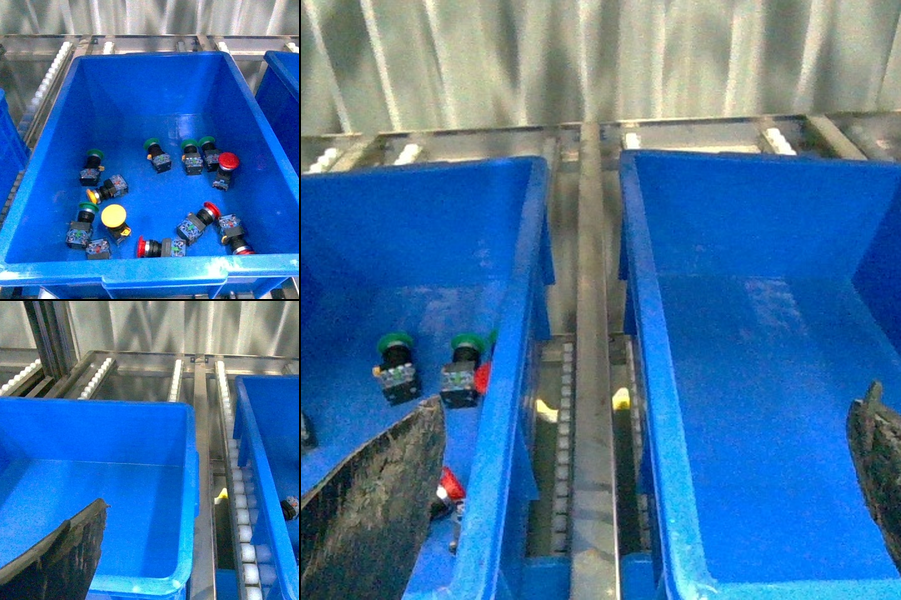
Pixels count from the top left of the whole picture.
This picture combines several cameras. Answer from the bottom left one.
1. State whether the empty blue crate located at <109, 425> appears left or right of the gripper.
Left
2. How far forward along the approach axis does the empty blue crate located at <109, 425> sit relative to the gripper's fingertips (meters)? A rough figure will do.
0.38m
